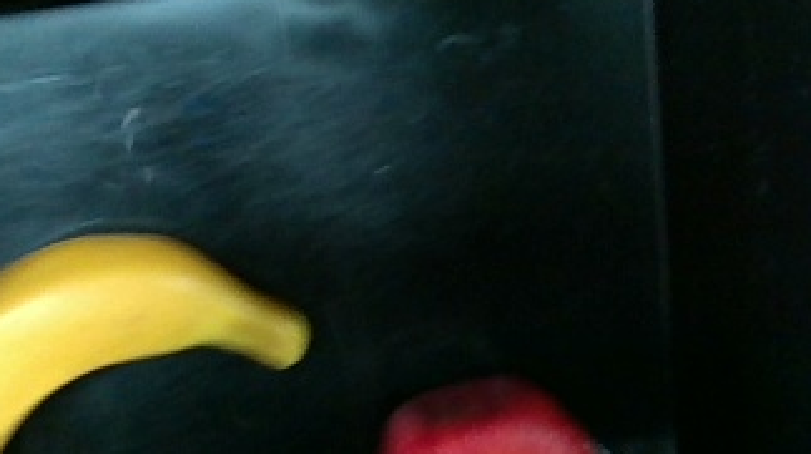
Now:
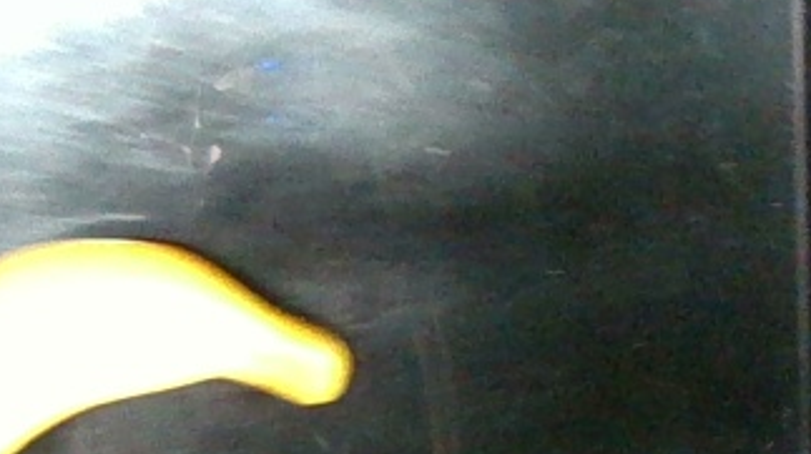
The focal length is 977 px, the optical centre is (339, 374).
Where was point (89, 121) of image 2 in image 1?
[104, 141]
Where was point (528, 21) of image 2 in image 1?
[451, 70]
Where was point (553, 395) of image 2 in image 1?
[472, 365]
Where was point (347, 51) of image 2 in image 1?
[310, 90]
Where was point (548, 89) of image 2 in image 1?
[465, 122]
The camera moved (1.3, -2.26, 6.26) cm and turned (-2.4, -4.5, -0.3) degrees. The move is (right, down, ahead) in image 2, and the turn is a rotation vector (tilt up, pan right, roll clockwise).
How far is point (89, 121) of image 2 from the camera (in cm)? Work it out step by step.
Same point in image 1: (104, 141)
Lens distortion: small
Corrected for the turn = (104, 141) rotated by (2.4, 4.5, 0.3) degrees = (183, 100)
Parallax in x = 183 - 89 = 94 px
Pixels from centre = 183 - 339 = -156 px
Depth = (focal length * move right - pixels from centre * move ahead) / parallax = (977 * 1.3 - (-156) * 6.26) / 94 = (1270.1 - (-976.56)) / 94 = 2246.66 / 94 = 23.9 cm
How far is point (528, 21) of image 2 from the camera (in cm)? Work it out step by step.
Same point in image 1: (451, 70)
Lens distortion: small
Corrected for the turn = (451, 70) rotated by (2.4, 4.5, 0.3) degrees = (534, 21)
Parallax in x = 534 - 528 = 6 px, too small to triangulate
Estimated depth ≈ 23.3 cm
